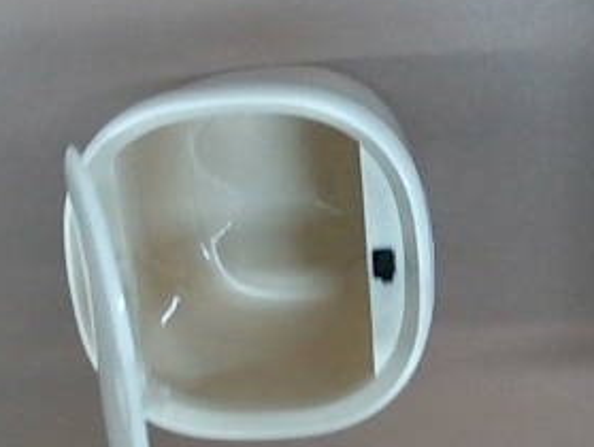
the point at (126, 37) distance from viewpoint: 0.407 m.
the point at (3, 190) distance from lens: 0.437 m.
sensor-to-point at (503, 145) distance: 0.402 m.
the point at (292, 139) z-depth: 0.410 m.
measured distance the point at (292, 139) to the point at (62, 43): 0.125 m.
the point at (239, 96) depth from viewpoint: 0.276 m.
the point at (62, 43) vs the point at (120, 424) farther: The point at (62, 43).
